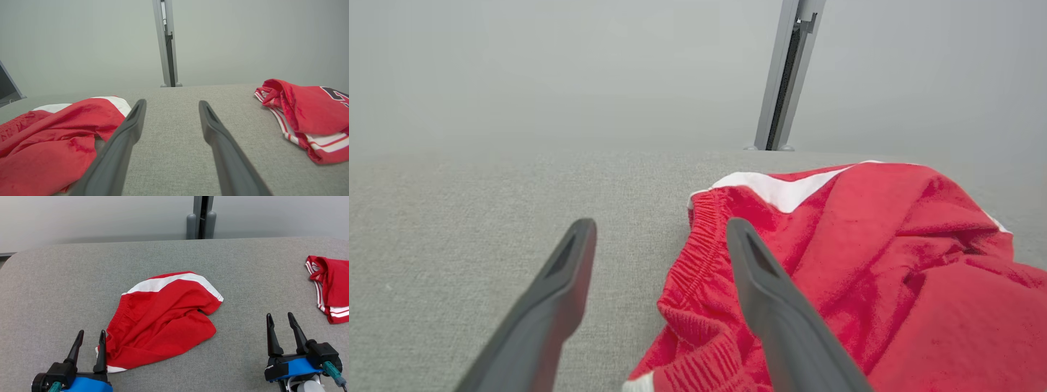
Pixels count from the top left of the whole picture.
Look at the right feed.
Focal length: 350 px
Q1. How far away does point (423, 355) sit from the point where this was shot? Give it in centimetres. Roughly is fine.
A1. roughly 17 cm

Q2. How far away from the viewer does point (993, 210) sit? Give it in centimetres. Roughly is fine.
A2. roughly 37 cm

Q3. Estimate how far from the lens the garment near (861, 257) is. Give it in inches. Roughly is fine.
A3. roughly 8 in

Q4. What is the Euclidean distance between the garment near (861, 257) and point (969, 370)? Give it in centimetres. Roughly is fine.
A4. roughly 7 cm

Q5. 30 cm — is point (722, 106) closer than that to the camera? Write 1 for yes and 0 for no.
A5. 0

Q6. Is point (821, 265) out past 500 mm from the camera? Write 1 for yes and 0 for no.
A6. 0

